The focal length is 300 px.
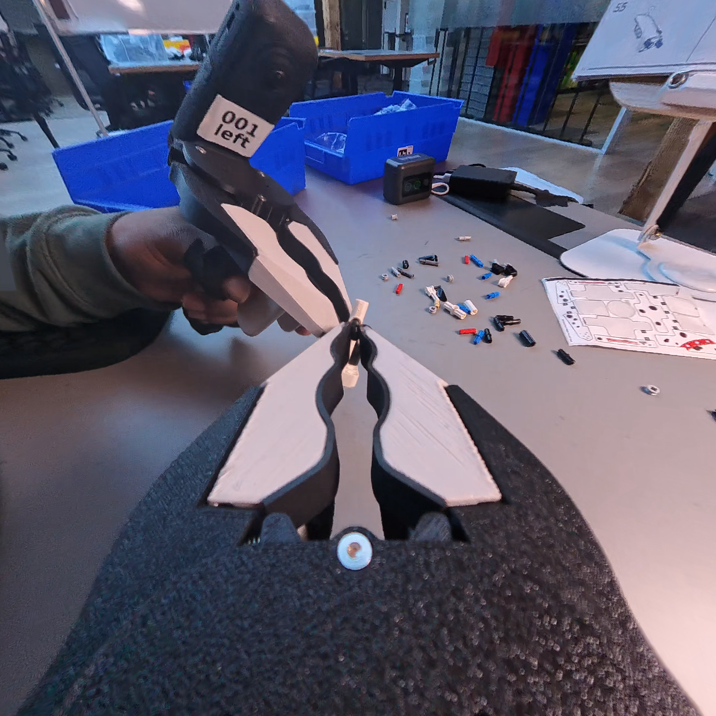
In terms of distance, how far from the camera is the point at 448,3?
13.472 feet

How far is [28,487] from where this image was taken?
0.193 m

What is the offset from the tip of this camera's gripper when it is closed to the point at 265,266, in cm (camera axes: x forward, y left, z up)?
(-0.1, 4.7, 3.2)

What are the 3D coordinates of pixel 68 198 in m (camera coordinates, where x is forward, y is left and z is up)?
(2.388, 2.302, 1.268)

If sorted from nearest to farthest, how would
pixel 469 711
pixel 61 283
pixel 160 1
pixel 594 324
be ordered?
pixel 469 711, pixel 61 283, pixel 594 324, pixel 160 1

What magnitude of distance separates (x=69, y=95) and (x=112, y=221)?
6680 millimetres

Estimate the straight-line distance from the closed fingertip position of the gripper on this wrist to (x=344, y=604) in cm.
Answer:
11.9

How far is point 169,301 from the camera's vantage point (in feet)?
0.766

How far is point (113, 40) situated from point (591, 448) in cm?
315.7

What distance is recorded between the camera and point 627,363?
25.6cm

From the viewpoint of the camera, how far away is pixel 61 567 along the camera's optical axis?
0.536 ft

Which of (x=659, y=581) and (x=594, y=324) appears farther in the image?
(x=594, y=324)

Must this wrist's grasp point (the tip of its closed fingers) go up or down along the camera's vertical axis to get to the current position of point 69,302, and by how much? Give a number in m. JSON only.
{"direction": "up", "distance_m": 0.028}

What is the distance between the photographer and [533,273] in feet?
1.157

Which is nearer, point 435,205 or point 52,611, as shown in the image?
point 52,611

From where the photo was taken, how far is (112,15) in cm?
151.8

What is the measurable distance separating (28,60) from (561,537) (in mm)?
6597

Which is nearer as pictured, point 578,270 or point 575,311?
point 575,311

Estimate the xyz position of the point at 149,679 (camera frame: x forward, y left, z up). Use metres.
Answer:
(0.039, 0.027, -0.041)

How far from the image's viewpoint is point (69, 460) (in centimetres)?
20.5

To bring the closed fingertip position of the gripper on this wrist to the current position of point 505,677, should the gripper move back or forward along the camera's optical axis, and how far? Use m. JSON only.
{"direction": "back", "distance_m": 0.114}

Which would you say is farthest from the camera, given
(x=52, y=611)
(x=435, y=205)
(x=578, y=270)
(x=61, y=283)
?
(x=435, y=205)

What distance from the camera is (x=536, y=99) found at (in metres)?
3.765

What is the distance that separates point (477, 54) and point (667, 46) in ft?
18.706

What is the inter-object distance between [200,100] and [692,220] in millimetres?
3058

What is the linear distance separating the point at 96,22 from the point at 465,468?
8.535 ft

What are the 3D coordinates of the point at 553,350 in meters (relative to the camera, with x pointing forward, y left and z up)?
(0.268, -0.175, 0.007)
